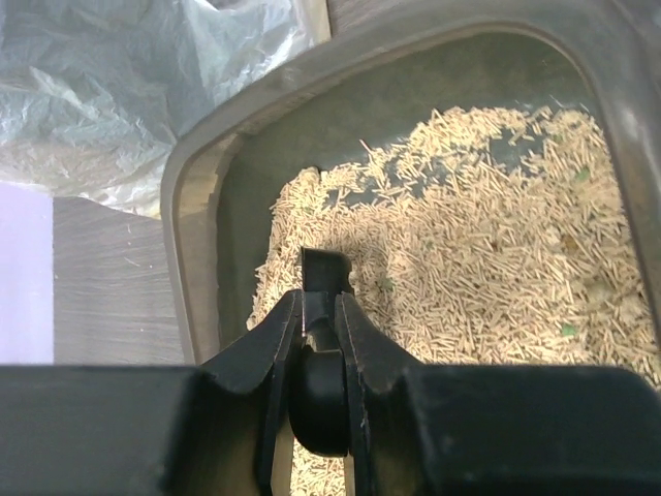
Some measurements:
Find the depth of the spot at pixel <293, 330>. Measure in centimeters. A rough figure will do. The spot at pixel <293, 330> sits about 11 cm away.
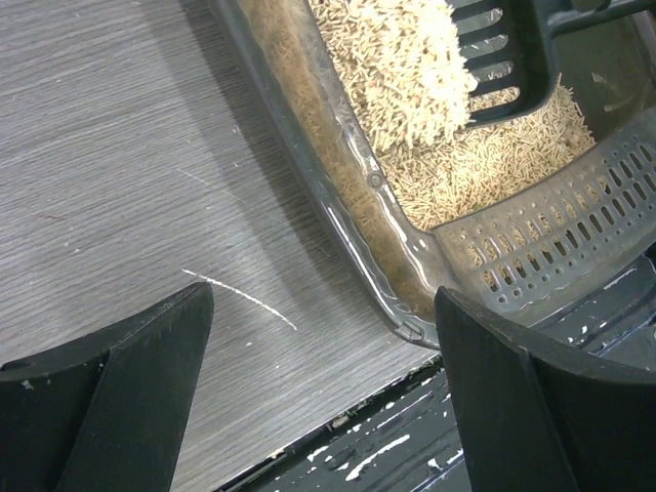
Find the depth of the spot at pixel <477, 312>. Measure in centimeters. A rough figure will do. The spot at pixel <477, 312> sits about 11 cm away.
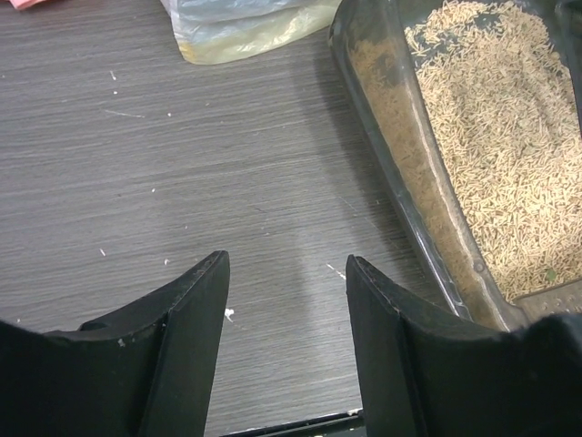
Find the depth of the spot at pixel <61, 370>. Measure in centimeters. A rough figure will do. The spot at pixel <61, 370> sits about 5 cm away.
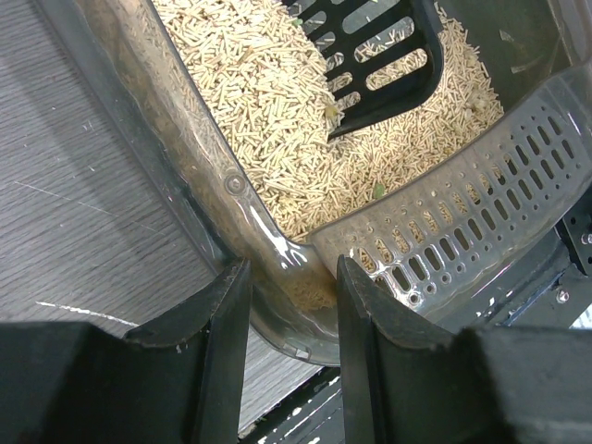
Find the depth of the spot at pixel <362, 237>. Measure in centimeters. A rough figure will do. The spot at pixel <362, 237> sits about 16 cm away.
